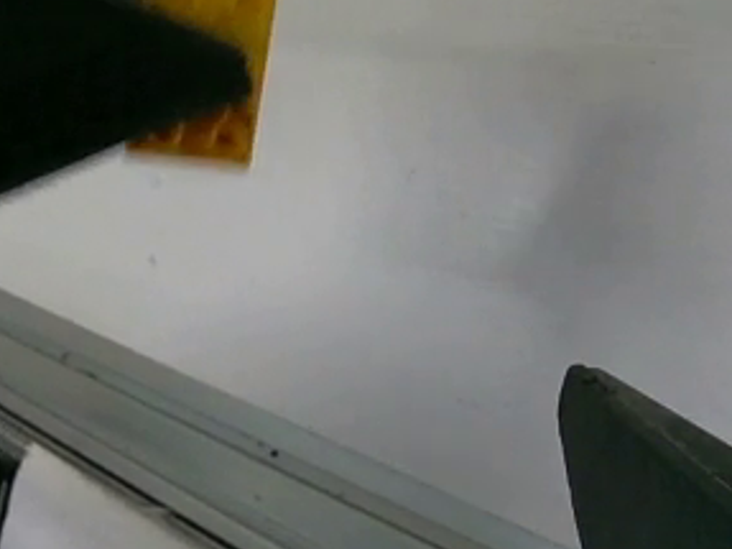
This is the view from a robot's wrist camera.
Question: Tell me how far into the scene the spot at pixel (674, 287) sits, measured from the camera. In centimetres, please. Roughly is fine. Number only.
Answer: 31

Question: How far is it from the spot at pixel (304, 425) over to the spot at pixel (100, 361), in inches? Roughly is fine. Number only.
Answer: 6

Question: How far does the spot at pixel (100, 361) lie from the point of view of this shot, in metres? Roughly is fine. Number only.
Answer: 0.51

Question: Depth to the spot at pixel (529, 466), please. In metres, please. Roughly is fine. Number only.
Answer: 0.34

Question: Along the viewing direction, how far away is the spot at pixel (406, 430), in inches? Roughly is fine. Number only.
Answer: 15

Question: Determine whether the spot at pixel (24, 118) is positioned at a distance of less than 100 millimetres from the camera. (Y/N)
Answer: N.

